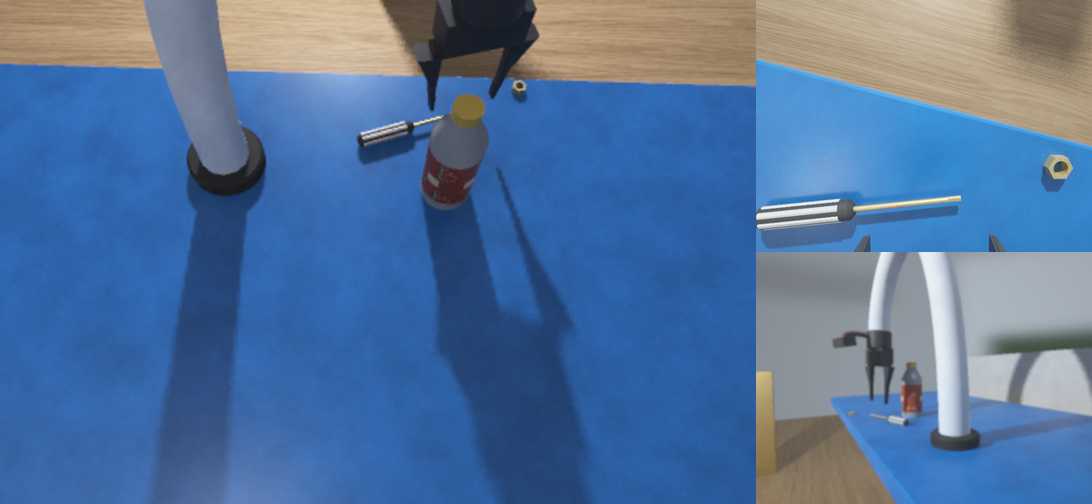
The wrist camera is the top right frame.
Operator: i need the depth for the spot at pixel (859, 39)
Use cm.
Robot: 94.5 cm
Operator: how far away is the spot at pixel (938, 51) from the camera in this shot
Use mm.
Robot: 953 mm
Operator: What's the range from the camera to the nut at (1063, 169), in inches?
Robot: 7.6 in
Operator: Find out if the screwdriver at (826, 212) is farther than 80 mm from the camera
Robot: yep
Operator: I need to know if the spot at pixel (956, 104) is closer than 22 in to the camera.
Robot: nope
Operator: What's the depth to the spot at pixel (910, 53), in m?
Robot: 0.953 m
